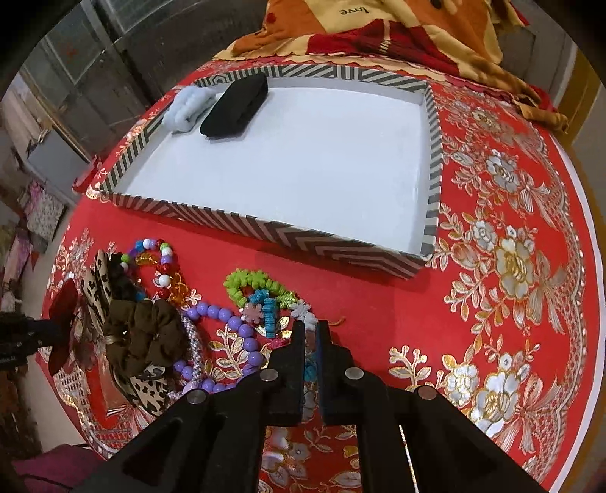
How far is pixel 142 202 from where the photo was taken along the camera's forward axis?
0.164 meters

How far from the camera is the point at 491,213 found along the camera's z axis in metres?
0.149

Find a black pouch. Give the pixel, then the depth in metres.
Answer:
[235, 106], 0.195 metres

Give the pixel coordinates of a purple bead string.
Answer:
(239,341)

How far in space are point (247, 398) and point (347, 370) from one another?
0.121 feet

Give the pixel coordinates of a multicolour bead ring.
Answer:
(163,262)

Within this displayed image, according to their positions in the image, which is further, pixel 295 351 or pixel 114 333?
pixel 114 333

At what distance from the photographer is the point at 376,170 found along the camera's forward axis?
0.172 metres

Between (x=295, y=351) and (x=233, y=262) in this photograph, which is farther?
(x=233, y=262)

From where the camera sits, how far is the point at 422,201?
14.6 cm

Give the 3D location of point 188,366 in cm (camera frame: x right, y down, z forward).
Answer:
(-8.0, 6.7, 13.5)

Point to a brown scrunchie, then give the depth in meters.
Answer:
[146,338], 0.121 meters

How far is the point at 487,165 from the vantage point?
0.166 m

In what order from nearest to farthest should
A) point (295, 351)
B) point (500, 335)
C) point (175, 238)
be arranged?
point (295, 351), point (500, 335), point (175, 238)

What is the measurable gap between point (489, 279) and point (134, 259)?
29.3 centimetres

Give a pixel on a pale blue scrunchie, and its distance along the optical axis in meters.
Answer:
[188, 110], 0.215 meters

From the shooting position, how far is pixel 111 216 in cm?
21.2

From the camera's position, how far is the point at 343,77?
0.205 metres

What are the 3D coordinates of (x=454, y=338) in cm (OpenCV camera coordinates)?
(9.7, 4.5, 12.4)

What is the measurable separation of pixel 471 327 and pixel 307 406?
0.118 m

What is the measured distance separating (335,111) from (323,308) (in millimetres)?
204

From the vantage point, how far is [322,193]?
0.171 meters
